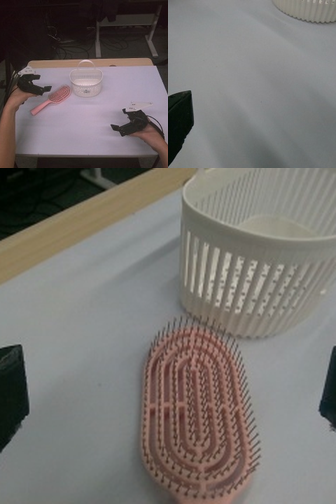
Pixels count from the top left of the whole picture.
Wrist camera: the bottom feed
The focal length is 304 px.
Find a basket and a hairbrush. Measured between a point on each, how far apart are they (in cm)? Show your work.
Basket: at (276, 258), depth ≈ 17.9 cm
Hairbrush: at (200, 411), depth ≈ 20.0 cm
Gap in the image plane ≈ 10.4 cm
Depth gap = 20.0 − 17.9 = 2.1 cm
Distance = √(gap in the image plane² + depth gap²) = √(10.4² + 2.1²) = 10.6 cm
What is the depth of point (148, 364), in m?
0.225
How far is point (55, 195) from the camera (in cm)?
164.4
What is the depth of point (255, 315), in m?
0.222
